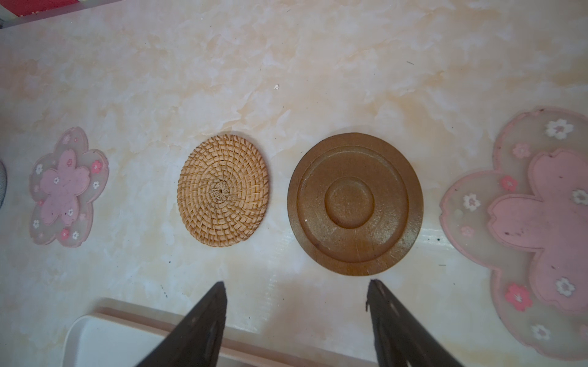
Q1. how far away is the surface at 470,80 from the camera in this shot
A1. 6.7 in

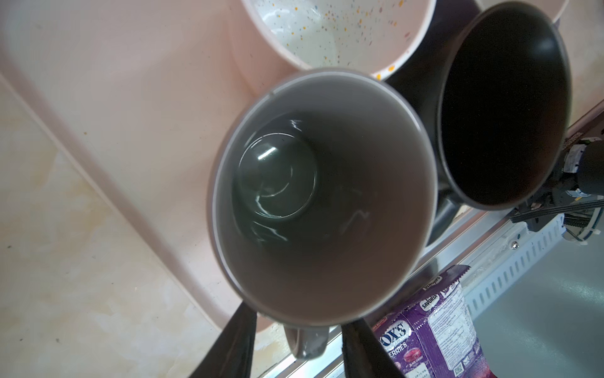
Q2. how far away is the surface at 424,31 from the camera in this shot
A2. 3.7 in

